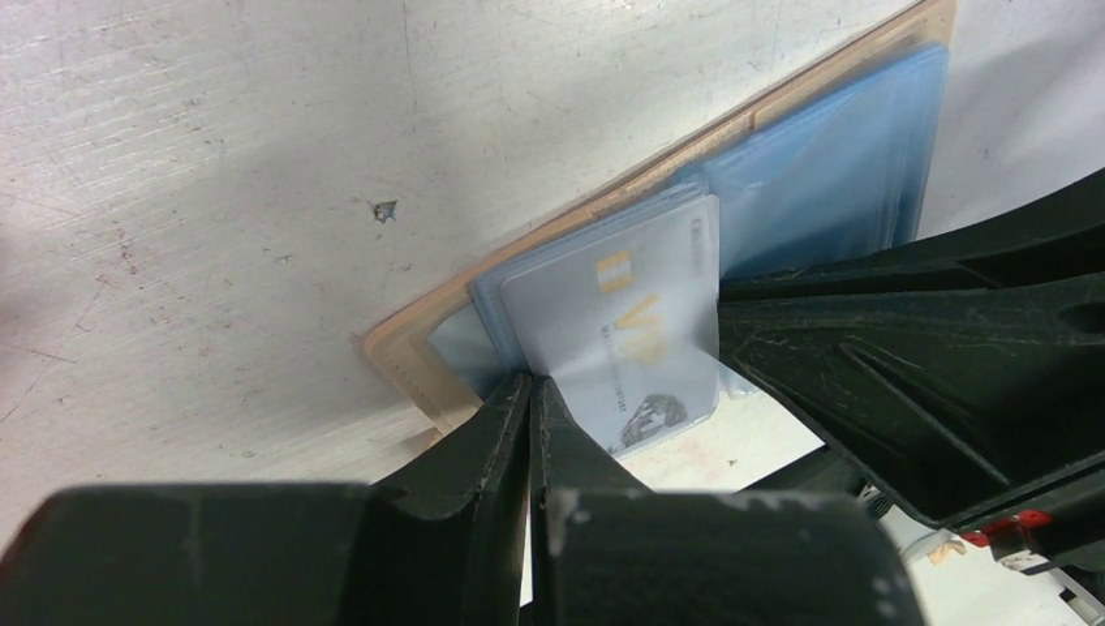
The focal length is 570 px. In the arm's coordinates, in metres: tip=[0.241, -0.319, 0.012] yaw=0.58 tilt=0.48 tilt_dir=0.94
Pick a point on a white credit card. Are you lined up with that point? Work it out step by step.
White credit card: at (611, 307)
Spot straight below the gripper: (521, 369)
Error right in the image: about 0.022 m
Error up in the image: about 0.020 m
Image right, in the arm's axes = (cos(yaw), sin(yaw)) = (cos(0.58), sin(0.58)) = (0.836, 0.548)
Image up, in the arm's axes = (-sin(yaw), cos(yaw)) = (-0.548, 0.836)
Move = error right * image right + error up * image up = 0.022 * (0.836, 0.548) + 0.020 * (-0.548, 0.836) = (0.007, 0.029) m
New position = tip + move = (0.241, -0.319) + (0.007, 0.029) = (0.248, -0.290) m
Length of the move = sqrt(0.007^2 + 0.029^2) = 0.030 m
Lined up (within 0.02 m)? 0.030 >= 0.02, so no
